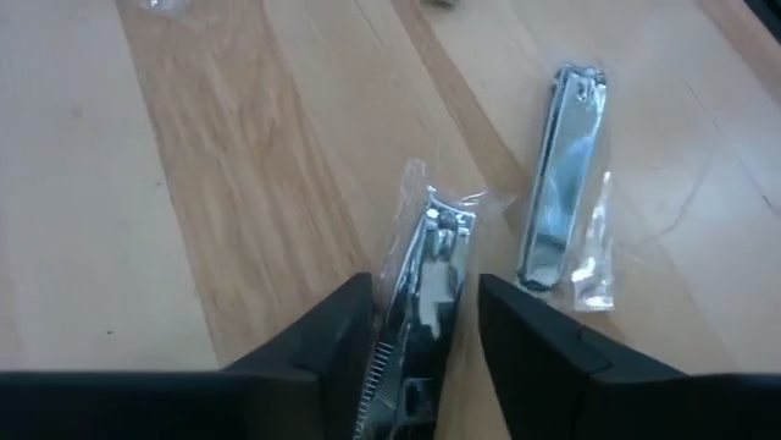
Query: How much should the hand move in the plane at right angles to the fingers to point right at the wrapped silver nail clipper at pixel 427,275?
Result: 0.2 centimeters left, 1.3 centimeters up
Query: Range to the wrapped silver nail clipper at pixel 427,275?
a. 2.0 centimeters b. 4.2 centimeters c. 19.7 centimeters d. 9.1 centimeters
Result: d
